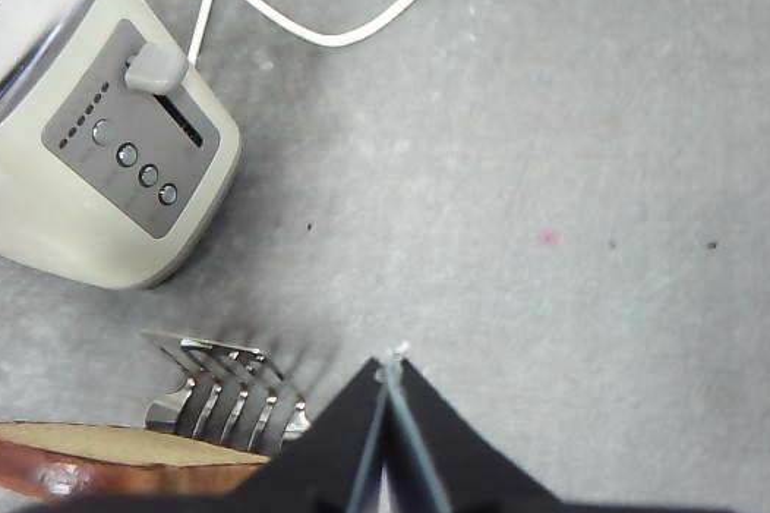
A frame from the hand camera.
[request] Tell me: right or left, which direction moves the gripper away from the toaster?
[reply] Right
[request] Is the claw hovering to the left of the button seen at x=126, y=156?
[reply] No
